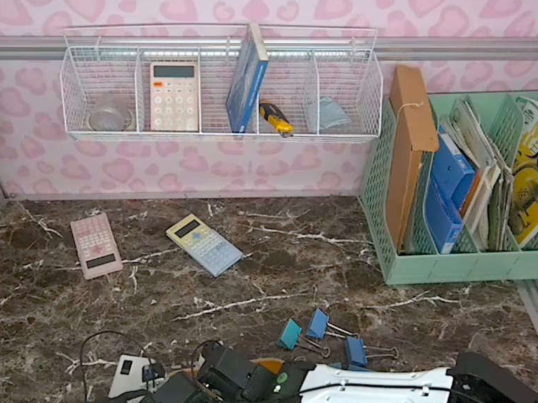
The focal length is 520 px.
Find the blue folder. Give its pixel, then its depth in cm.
(452, 175), 97.9 cm
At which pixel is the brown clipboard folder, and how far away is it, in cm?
(415, 134), 85.1 cm
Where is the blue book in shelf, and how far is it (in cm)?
(246, 85), 89.6 cm
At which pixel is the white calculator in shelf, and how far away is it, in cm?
(172, 87), 95.5 cm
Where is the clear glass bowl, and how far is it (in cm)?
(105, 120), 98.4 cm
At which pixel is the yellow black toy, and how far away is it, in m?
(270, 112), 0.975 m
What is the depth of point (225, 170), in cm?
122.7
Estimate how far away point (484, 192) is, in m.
0.96
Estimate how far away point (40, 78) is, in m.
1.04
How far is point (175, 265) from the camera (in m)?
1.11
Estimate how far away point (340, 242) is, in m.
1.14
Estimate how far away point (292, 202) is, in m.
1.22
